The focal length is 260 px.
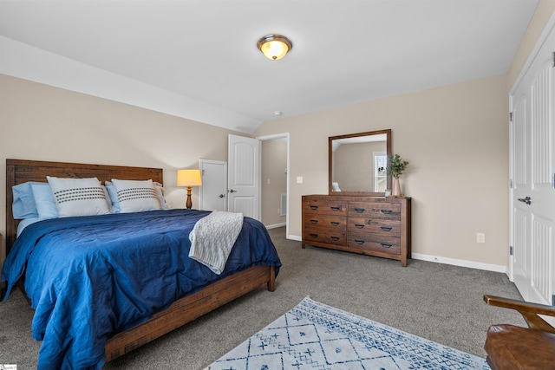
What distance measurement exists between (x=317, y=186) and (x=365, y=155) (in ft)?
3.22

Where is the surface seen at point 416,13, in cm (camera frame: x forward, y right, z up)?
(197, 107, 132)

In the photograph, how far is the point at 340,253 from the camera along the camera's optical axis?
383cm

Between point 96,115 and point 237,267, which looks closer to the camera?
point 237,267

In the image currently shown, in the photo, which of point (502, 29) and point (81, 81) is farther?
point (81, 81)

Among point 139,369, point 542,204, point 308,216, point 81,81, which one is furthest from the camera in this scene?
point 308,216

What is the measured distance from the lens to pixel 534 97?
6.44ft

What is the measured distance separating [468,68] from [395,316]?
9.12ft

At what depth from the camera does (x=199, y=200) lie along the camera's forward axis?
4.34 metres

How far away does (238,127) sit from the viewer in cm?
502

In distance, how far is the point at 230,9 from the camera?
1.93m

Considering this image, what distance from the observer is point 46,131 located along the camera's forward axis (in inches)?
109

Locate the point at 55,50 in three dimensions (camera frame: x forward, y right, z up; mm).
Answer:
(2506, -2176, 1315)

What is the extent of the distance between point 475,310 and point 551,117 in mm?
1525

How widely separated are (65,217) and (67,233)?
0.87 meters

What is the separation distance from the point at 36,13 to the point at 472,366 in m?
3.81

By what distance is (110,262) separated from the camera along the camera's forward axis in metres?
1.38

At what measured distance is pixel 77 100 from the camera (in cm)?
300

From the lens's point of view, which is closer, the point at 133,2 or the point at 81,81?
the point at 133,2

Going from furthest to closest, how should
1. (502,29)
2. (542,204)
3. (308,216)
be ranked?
(308,216)
(502,29)
(542,204)

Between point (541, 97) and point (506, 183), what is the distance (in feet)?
5.14

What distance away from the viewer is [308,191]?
4.64 metres

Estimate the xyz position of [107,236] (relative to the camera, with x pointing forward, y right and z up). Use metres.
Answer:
(1.60, -1.06, -0.33)
